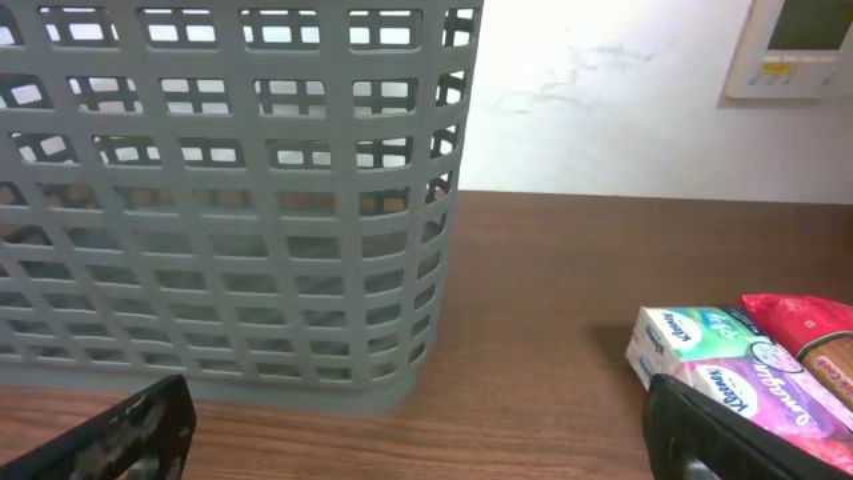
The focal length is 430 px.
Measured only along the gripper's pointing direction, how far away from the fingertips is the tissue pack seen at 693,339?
6.0 inches
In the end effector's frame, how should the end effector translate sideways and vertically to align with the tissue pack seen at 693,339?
Right 6.8 inches, down 4.0 inches
